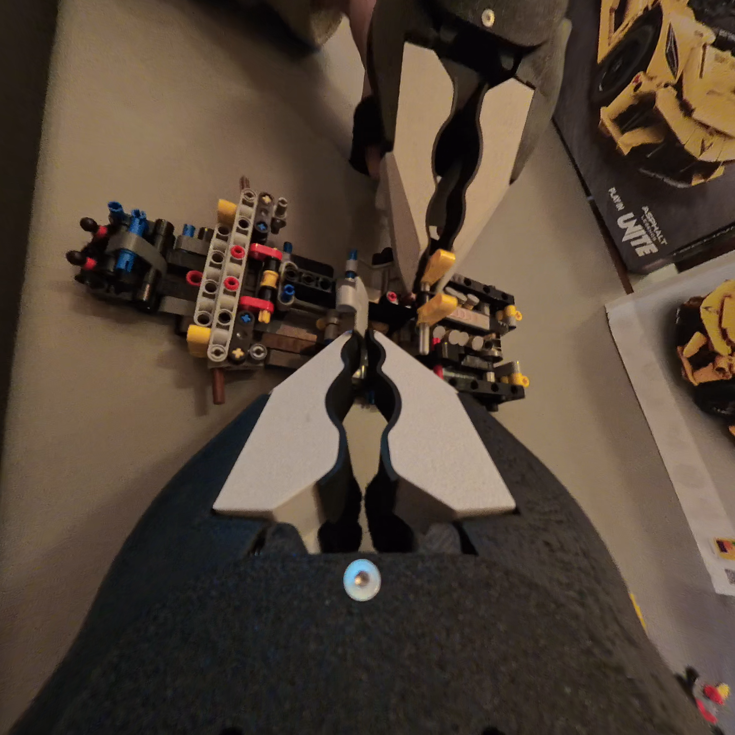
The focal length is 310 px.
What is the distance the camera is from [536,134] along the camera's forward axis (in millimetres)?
148

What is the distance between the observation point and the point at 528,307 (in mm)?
269

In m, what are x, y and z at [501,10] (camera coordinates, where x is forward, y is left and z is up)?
(0.129, -0.056, 0.149)

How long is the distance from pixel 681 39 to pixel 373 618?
0.54 m

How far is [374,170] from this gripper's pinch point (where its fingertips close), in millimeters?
100

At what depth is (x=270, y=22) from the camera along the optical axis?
0.24 meters

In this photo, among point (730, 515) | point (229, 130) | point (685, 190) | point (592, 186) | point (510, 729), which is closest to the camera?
point (510, 729)

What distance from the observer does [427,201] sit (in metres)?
0.14

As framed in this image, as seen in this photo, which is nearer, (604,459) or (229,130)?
(229,130)

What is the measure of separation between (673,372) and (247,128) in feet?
1.29

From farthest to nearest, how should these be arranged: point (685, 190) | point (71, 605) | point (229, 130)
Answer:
1. point (685, 190)
2. point (229, 130)
3. point (71, 605)

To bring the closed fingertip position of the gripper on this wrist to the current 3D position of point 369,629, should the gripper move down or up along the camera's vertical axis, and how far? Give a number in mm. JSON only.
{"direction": "down", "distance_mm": 53}

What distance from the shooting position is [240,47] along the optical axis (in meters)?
0.21

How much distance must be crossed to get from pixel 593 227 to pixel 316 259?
1.216ft

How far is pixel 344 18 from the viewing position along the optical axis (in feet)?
0.91

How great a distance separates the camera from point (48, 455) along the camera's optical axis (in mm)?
114

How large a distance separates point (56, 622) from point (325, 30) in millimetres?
364

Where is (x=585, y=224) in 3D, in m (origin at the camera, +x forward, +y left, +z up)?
(0.368, -0.260, 0.171)

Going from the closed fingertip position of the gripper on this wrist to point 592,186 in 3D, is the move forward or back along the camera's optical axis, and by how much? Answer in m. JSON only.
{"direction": "forward", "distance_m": 0.233}

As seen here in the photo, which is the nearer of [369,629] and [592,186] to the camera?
[369,629]

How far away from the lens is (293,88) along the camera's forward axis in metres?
0.23

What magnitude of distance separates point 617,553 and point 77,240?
37.7cm

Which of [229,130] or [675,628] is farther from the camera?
[675,628]

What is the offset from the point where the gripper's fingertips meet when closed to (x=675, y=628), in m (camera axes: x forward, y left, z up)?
(0.075, -0.228, -0.207)

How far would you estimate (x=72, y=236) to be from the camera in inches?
5.44

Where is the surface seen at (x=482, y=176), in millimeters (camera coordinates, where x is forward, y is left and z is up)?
(146, -55, 90)

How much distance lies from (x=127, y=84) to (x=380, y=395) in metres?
0.23
